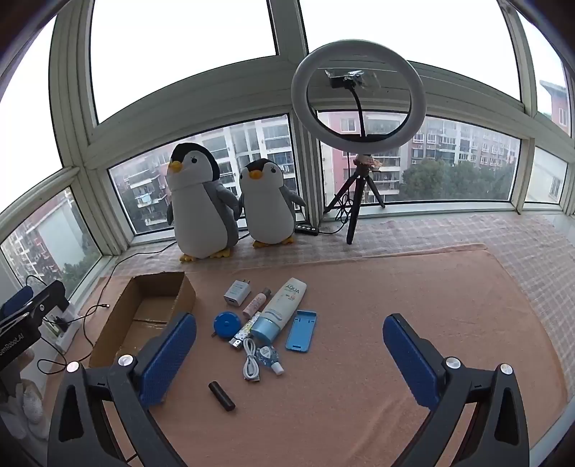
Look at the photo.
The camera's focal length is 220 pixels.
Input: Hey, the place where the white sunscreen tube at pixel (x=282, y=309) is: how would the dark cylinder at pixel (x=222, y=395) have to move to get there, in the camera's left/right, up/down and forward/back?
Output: 0.086 m right, then 0.111 m up, then 0.108 m forward.
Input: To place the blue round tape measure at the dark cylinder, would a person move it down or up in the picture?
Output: Down.
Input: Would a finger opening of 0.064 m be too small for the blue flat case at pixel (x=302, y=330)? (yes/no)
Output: No.
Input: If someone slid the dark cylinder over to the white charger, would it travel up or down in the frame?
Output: Up.
